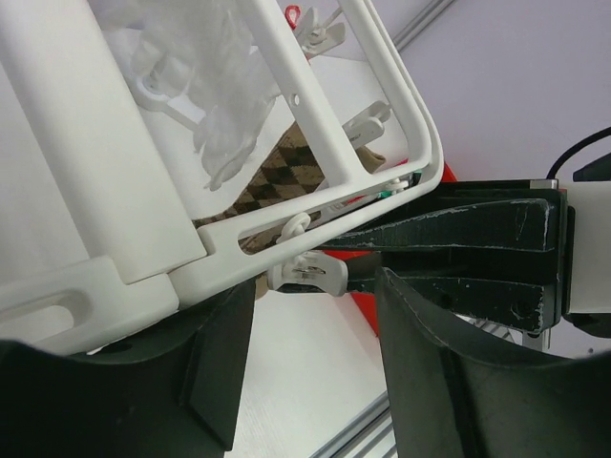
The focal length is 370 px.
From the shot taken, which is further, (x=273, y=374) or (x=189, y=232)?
(x=273, y=374)

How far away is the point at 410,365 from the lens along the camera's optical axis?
0.298ft

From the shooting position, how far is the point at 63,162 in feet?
0.296

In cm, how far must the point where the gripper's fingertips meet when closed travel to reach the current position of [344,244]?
3.3

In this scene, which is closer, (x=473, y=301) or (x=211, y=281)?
(x=211, y=281)

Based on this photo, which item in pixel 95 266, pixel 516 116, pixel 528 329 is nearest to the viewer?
pixel 95 266

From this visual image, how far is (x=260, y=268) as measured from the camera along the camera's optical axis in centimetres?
12.2

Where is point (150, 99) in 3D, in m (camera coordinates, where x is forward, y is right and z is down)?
(0.546, -0.236, -0.192)

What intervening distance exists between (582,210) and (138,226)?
19.8cm

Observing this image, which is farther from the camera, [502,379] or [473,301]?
[473,301]

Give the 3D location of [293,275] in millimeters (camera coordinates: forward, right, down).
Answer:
(188, -8, 23)

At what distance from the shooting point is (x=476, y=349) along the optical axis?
0.228 feet

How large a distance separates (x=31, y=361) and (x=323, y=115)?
147mm

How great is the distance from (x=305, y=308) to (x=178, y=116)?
35.9 centimetres

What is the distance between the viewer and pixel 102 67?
0.336ft

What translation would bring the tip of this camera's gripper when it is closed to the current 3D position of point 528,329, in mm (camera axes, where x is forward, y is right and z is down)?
(12, 94, 24)

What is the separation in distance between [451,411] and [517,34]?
0.931 m

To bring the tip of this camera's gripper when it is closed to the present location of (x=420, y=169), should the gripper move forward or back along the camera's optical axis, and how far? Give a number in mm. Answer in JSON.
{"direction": "forward", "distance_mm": 63}

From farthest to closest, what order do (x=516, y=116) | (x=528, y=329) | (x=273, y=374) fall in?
(x=516, y=116)
(x=273, y=374)
(x=528, y=329)

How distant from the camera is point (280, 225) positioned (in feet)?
0.453

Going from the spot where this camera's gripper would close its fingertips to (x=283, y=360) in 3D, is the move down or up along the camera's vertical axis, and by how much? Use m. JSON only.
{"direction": "down", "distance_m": 0.167}

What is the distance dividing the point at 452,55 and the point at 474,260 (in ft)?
2.839

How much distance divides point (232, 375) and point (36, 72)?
9.6 cm

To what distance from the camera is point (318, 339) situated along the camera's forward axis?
0.581 metres

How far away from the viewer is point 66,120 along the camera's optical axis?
9.2 cm

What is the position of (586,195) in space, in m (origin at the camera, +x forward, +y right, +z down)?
(0.184, 0.138, -0.017)

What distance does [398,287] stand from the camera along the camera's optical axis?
4.63 inches
